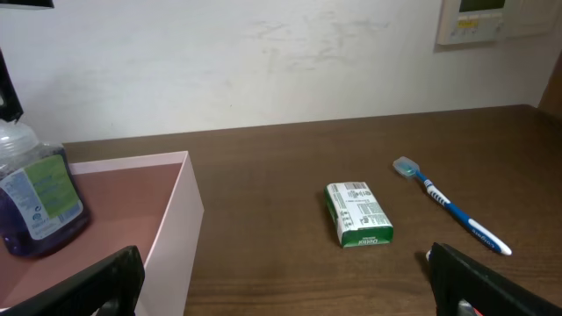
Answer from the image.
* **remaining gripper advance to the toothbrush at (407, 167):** 31 centimeters
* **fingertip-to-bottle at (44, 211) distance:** 29 centimeters
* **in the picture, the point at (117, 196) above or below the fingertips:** above
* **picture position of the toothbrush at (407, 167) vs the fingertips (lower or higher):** higher
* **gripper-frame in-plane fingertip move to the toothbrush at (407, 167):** right: 19 centimeters, down: 12 centimeters
